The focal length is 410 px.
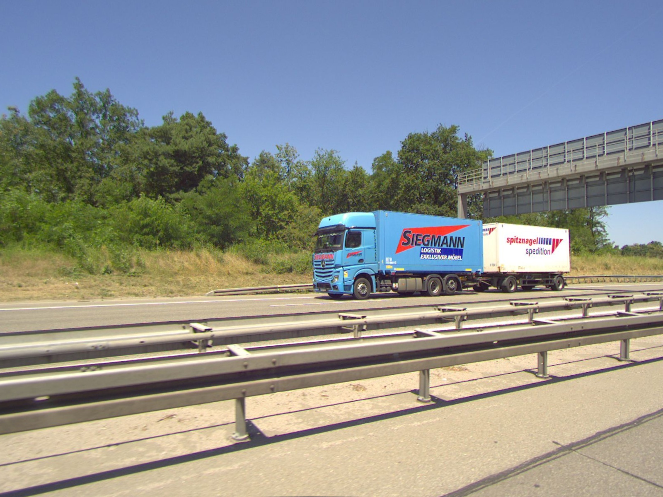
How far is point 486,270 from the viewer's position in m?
23.6

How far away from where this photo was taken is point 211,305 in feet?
44.3

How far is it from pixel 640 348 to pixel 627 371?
1.76 meters

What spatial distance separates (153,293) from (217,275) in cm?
466

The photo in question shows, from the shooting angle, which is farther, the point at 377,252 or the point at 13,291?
the point at 377,252

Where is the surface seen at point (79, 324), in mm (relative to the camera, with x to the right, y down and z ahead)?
(-2461, 714, 3871)

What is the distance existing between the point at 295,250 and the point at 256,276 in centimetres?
479

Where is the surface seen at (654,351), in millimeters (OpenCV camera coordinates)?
(5192, 1588, 6795)

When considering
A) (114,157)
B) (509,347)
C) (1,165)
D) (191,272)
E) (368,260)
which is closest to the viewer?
(509,347)

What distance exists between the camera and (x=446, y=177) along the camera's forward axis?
52.6m

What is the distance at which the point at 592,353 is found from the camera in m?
6.47

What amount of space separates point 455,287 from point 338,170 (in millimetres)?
30541

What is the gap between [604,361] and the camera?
6044mm

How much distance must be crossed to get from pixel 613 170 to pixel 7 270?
31249 millimetres

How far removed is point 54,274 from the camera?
6.51 meters

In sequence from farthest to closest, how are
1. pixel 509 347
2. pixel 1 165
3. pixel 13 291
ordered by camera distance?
1. pixel 1 165
2. pixel 13 291
3. pixel 509 347

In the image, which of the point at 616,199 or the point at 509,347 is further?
the point at 616,199

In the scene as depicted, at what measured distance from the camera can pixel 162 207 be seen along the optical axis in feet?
82.1

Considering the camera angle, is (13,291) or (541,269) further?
(541,269)

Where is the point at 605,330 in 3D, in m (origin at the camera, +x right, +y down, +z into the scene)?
(3.51, 1.01, 5.39)

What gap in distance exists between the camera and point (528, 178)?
3021 centimetres

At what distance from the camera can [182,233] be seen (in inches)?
1030

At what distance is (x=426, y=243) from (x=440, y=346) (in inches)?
691
